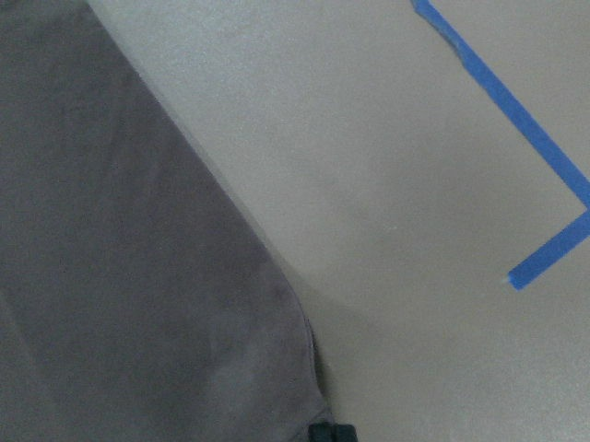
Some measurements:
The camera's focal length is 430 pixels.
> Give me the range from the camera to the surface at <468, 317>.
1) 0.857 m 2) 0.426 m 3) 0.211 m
3
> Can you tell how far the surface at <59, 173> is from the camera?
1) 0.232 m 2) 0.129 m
1
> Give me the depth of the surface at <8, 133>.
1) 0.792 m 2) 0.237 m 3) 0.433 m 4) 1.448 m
2
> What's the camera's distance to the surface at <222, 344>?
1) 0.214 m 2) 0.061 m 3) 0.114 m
1
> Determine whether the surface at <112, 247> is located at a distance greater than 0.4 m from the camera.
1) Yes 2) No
2
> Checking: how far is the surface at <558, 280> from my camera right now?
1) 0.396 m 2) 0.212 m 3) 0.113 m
2
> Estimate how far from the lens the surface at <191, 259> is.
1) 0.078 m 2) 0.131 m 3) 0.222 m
3
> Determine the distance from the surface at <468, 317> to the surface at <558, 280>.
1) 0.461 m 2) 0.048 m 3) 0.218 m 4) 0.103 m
2
